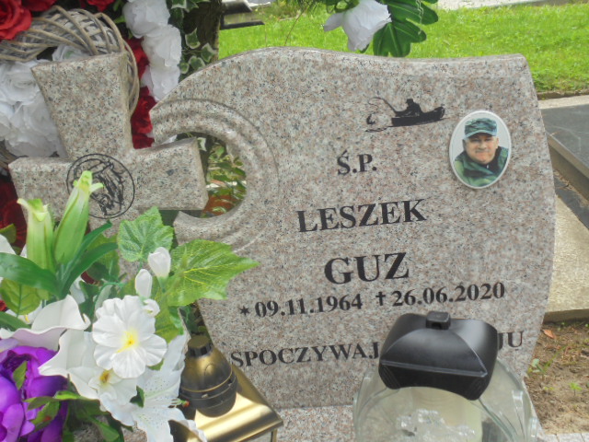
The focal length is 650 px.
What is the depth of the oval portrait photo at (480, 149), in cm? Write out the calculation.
Opposite edges: (480, 110), (480, 188)
Actual size ≈ 12.0 cm
Apparent size = 188 − 110 = 78 px
Depth = focal length × actual size ÷ apparent size = 650 × 12.0 ÷ 78 = 100.0 cm
